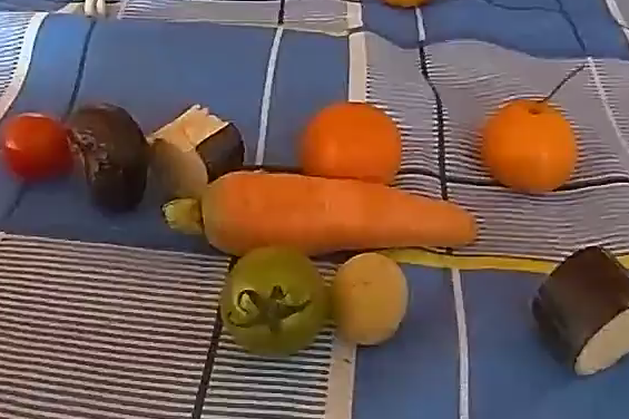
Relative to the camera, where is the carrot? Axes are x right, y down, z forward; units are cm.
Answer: (1.1, -1.3, 22.8)
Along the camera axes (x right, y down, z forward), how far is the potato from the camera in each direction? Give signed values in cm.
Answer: (2.1, 1.4, 20.8)
